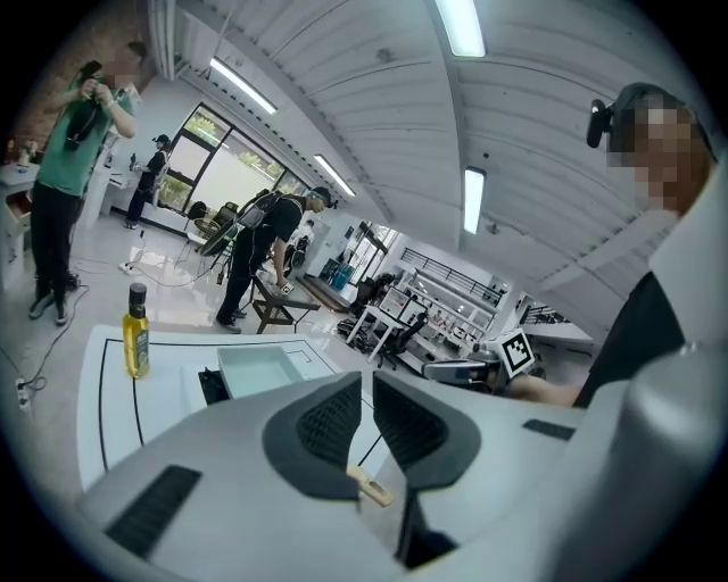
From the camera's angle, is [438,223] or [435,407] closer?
[435,407]

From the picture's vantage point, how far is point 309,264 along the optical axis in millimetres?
4477

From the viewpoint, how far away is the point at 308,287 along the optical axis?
409.1 centimetres

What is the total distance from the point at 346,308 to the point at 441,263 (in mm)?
2569

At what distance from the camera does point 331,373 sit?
63.2 centimetres

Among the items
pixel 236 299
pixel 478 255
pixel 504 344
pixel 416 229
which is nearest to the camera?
pixel 504 344

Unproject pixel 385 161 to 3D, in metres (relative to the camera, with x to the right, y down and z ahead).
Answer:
(0.306, -2.000, 2.279)

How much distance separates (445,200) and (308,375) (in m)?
2.900

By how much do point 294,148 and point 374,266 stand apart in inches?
134.28

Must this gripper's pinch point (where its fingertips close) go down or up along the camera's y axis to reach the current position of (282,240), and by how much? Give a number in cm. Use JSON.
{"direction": "up", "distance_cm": 47.8}

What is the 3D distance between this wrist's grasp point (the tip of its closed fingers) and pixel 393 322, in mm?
2517

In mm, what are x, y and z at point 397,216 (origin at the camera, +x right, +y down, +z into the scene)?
(779, -1801, 3909)

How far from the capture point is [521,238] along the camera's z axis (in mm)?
1957

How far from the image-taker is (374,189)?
10.547 ft

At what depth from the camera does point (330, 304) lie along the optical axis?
3694mm

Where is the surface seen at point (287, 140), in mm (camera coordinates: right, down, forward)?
(-1638, -3173, 2729)

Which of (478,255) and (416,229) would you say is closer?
(478,255)

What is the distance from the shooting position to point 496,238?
7.805ft

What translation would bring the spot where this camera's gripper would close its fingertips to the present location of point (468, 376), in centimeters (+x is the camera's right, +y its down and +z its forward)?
(15.2, 8.1, 11.8)

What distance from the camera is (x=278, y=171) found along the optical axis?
329.2 cm

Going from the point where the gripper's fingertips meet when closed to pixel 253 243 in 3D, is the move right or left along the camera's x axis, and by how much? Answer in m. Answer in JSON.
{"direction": "left", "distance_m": 0.973}

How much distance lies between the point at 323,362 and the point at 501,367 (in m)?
0.624

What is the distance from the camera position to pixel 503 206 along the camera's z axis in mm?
1718

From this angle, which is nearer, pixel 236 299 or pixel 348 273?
pixel 236 299

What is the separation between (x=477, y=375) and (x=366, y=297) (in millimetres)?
3042

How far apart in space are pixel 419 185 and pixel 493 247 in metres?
1.748

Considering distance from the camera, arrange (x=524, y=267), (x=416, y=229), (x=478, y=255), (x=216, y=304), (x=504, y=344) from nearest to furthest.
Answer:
(x=504, y=344)
(x=216, y=304)
(x=524, y=267)
(x=478, y=255)
(x=416, y=229)
